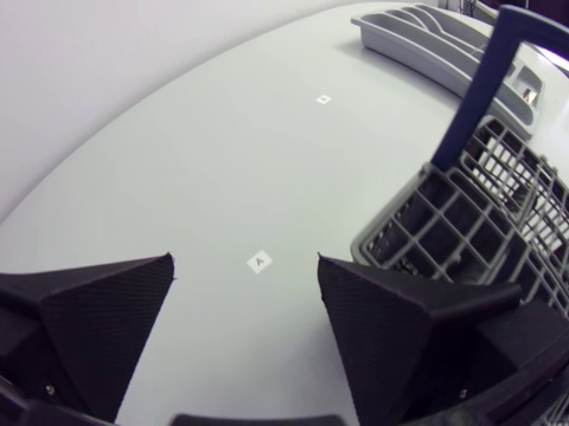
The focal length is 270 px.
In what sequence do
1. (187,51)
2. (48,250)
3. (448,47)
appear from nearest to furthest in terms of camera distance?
(48,250)
(448,47)
(187,51)

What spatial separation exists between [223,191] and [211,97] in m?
0.185

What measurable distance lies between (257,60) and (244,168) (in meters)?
0.252

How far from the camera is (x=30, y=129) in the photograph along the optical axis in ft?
0.901

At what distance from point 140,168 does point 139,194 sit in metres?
0.044

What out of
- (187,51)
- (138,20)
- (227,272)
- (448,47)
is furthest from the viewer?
(187,51)

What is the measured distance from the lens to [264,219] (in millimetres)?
253

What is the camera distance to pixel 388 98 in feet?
1.082

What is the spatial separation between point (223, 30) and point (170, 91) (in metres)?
0.176

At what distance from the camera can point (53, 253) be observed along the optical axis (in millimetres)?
252

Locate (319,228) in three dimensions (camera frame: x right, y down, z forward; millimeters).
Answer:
(32, 15, 243)

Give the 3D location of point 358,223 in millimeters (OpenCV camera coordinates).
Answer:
(69, 10, 242)

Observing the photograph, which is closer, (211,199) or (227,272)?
(227,272)

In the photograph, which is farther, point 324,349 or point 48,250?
point 48,250

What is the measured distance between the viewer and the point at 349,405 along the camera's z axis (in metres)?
0.162

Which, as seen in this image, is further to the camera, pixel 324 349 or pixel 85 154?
pixel 85 154

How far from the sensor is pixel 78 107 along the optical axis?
0.327 m

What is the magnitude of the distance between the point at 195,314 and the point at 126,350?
157mm

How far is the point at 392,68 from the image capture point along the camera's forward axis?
1.219ft

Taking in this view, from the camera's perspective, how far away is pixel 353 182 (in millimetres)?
265

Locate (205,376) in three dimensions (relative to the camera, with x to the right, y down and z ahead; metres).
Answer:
(-0.060, 0.135, 0.182)

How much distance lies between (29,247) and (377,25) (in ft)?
2.347

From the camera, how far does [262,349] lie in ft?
0.633
